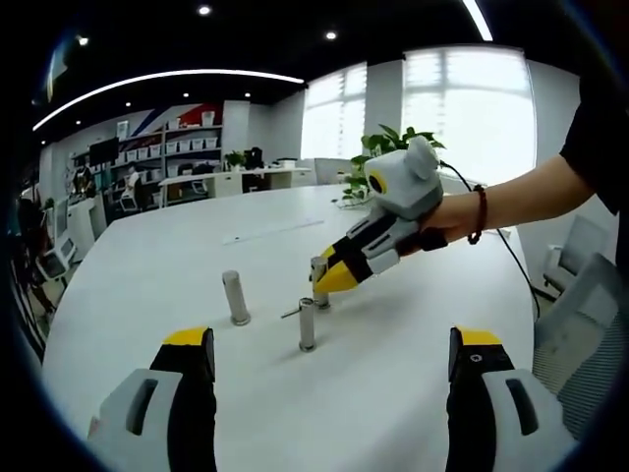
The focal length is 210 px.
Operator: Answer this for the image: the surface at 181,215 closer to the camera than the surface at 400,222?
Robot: no
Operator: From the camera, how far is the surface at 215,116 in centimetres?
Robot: 427.0
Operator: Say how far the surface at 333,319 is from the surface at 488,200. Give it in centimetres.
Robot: 24.2
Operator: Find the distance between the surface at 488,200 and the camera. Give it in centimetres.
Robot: 19.3
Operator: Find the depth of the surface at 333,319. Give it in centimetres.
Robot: 24.0
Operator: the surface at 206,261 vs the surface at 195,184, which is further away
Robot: surface at 195,184
